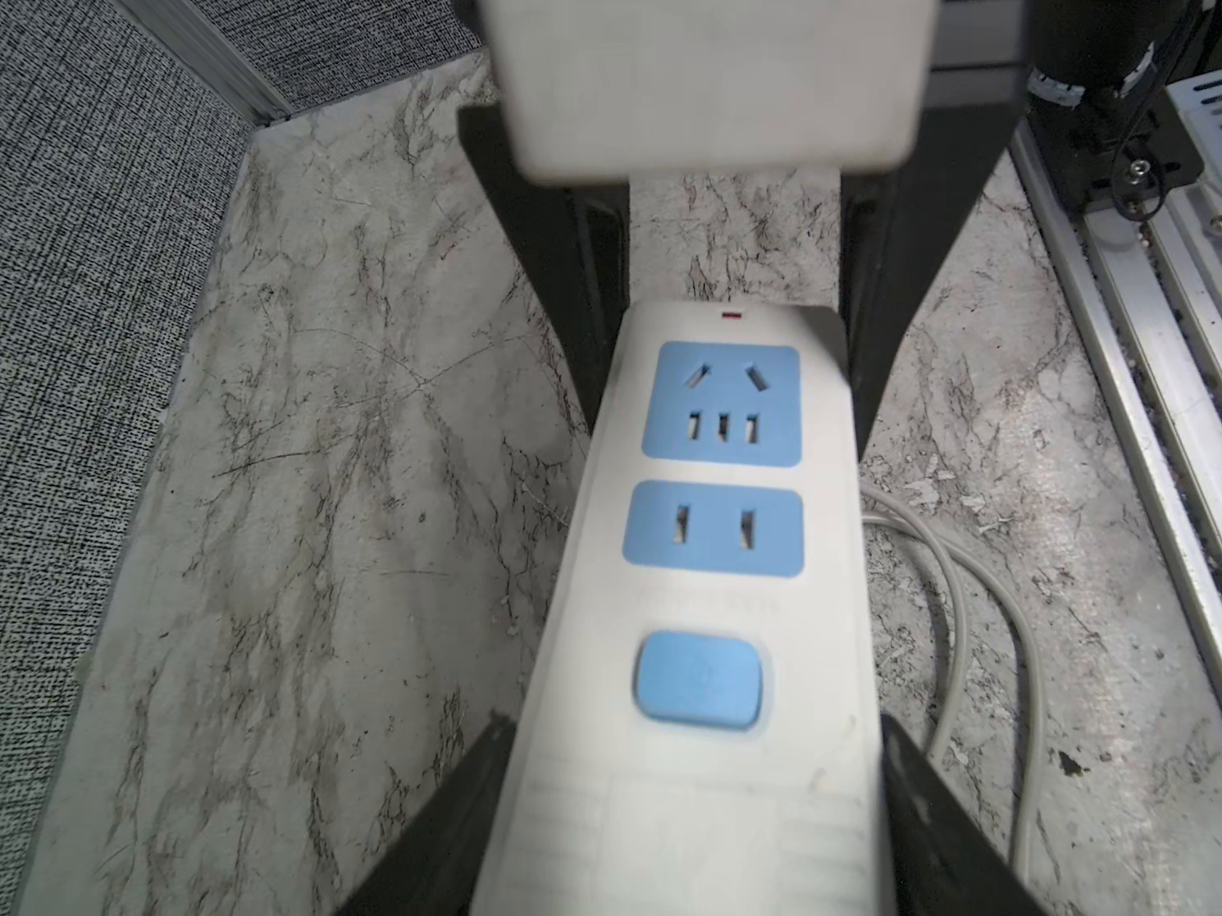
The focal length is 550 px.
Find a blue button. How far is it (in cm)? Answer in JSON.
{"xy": [697, 675], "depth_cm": 8.2}
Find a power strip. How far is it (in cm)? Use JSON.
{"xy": [692, 784], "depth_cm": 7.4}
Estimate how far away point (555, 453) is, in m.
0.364
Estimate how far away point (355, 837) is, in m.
0.311
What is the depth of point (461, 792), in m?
0.076
